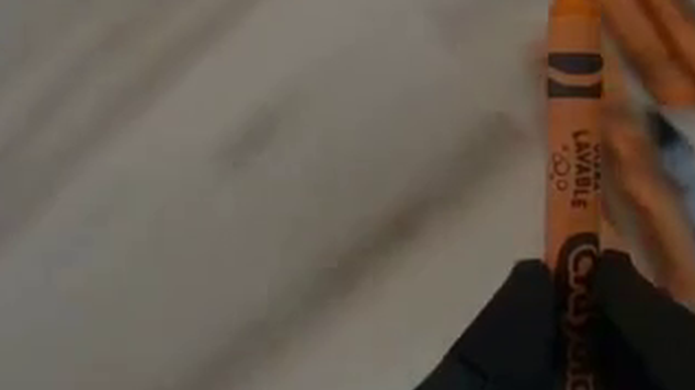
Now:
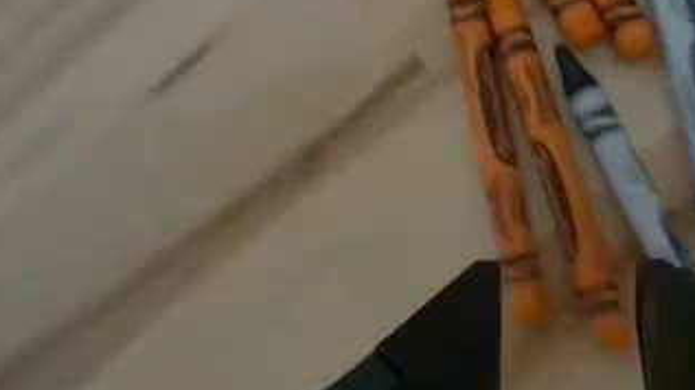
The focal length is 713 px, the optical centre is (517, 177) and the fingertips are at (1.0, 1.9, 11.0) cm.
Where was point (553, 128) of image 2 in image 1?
[651, 189]
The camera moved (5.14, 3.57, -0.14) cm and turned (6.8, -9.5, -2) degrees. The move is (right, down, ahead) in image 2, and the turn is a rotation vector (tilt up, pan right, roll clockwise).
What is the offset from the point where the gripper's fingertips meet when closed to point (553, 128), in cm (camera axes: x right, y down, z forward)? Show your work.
Same point in image 1: (651, 189)
Lens distortion: small
Without the rotation = (651, 189) rotated by (-6.8, 9.5, 2) degrees = (779, 284)
Disparity in x = 779 - 553 = 226 px
Pixels from centre = 779 - 517 = 262 px
Depth = (focal length * move right - pixels from centre * move ahead) / disparity = (713 * 5.14 - 262 * (-0.14)) / 226 = (3664.82 - (-36.68)) / 226 = 3701.5 / 226 = 16.4 cm
Right of the camera = (x - centre x) * depth / focal length = (553 - 517) * 16.4 / 713 = 0.8 cm
Down from the camera = (y - centre y) * depth / focal length = (128 - 177) * 16.4 / 713 = -1.1 cm
Offset = (right, down, depth) - fingertips = (0.8, -1.1, 16.4) - (1.0, 1.9, 11.0) = (-0.2, -3.0, 5.4) cm
Between the fingers? no
